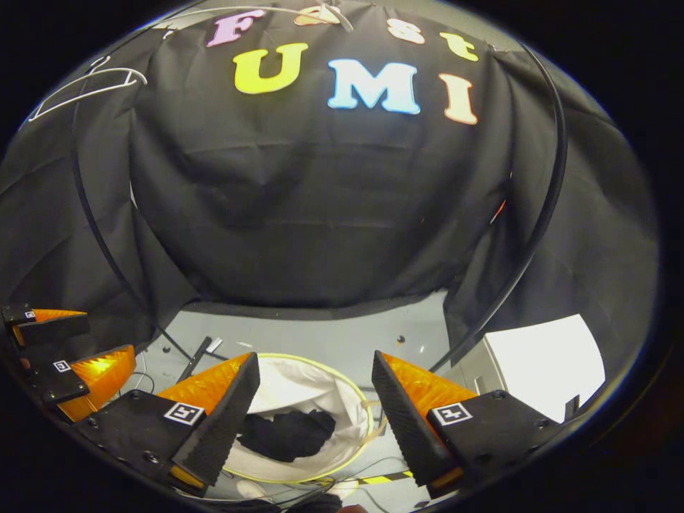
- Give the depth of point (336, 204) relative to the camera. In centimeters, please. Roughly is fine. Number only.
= 82
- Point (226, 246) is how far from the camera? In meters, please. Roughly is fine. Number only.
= 0.85
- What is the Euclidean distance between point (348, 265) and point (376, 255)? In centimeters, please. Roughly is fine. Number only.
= 13
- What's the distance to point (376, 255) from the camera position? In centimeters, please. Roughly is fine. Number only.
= 97
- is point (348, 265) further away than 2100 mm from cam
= no
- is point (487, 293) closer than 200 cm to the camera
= yes
